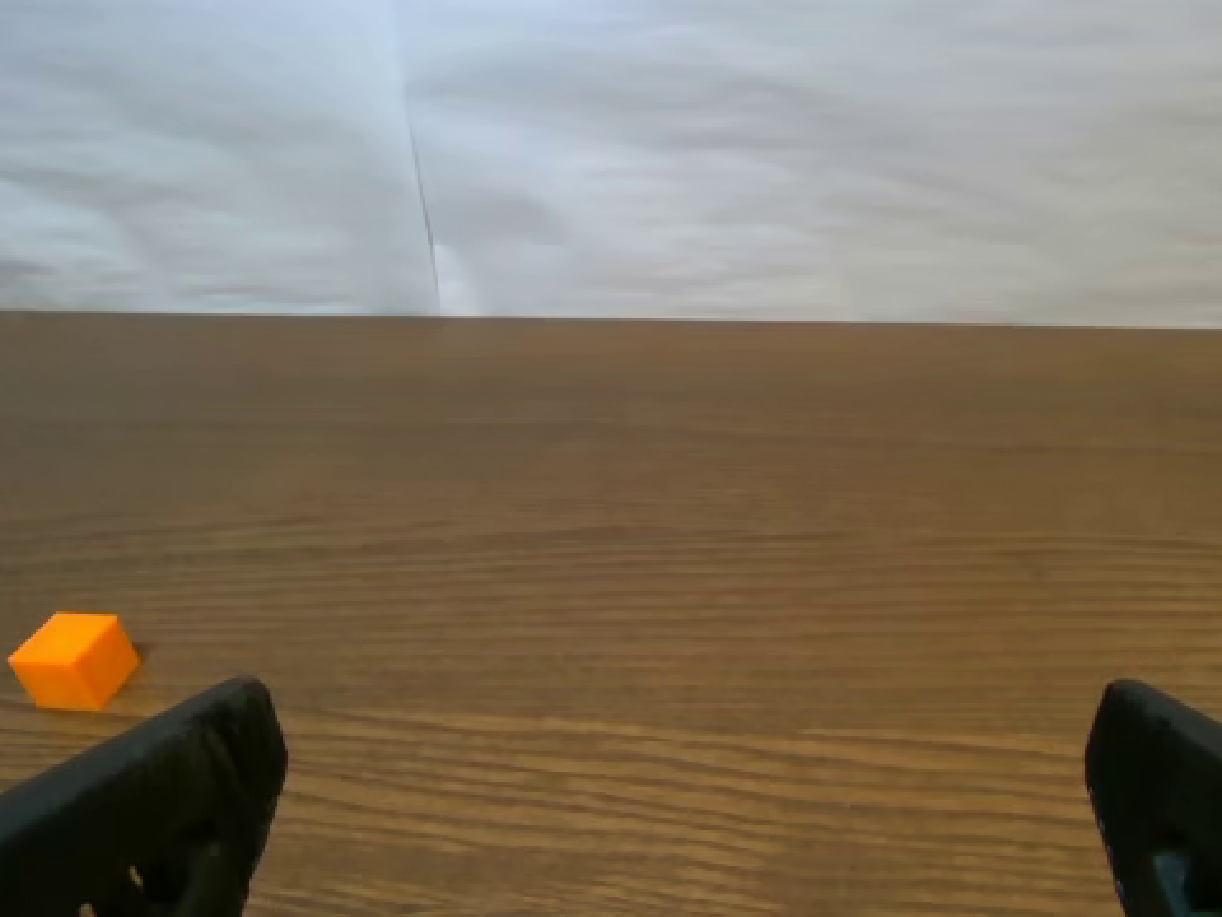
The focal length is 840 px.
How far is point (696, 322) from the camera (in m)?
0.638
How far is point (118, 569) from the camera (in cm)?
39.8
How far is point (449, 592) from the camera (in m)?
0.381
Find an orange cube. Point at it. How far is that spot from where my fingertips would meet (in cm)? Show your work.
Where the fingertips would meet: pixel (686, 723), depth ~ 9.9 cm
Orange cube: pixel (72, 663), depth ~ 31.2 cm
Ahead = object depth - fingertip depth = 31.2 - 9.9 = 21.3 cm
Right of the fingertips ~ -23.1 cm
Down from the fingertips ~ 4.3 cm
Straight-line distance = sqrt(ahead**2 + right**2 + down**2) = sqrt(21.3**2 + (-23.1)**2 + 4.3**2) = 31.7 cm
